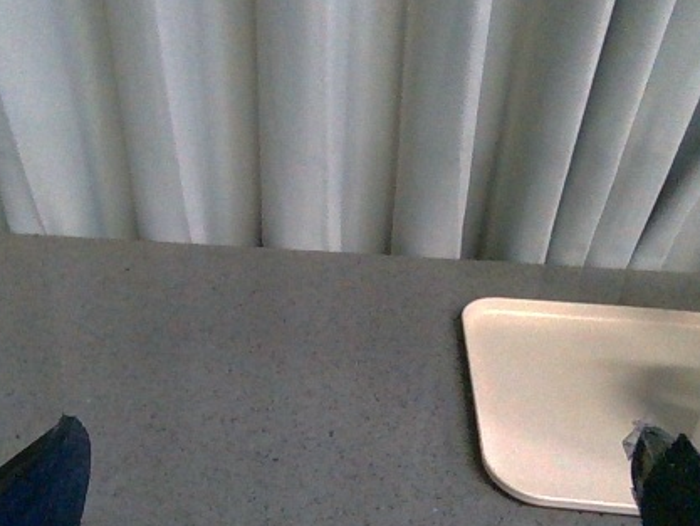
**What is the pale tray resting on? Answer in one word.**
Table

**Who's farther from the camera here, the plate at pixel <564, 392> or pixel <541, 175>? Reply in plain English.**
Of the plate at pixel <564, 392> and pixel <541, 175>, the one farther from the camera is pixel <541, 175>.

**What's the distance from my viewpoint to pixel <660, 71> (cm)? A rough figure will do. Reply in plain English.**
Looking through the camera, pixel <660, 71> is about 57 centimeters away.

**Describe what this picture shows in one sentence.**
A pale, shallow tray with rounded corners sits at the right of a speckled dark grey surface in front of a hanging pleated curtain, with dark gripper fingertips at the lower edges.

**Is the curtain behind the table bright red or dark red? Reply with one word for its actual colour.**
Grey

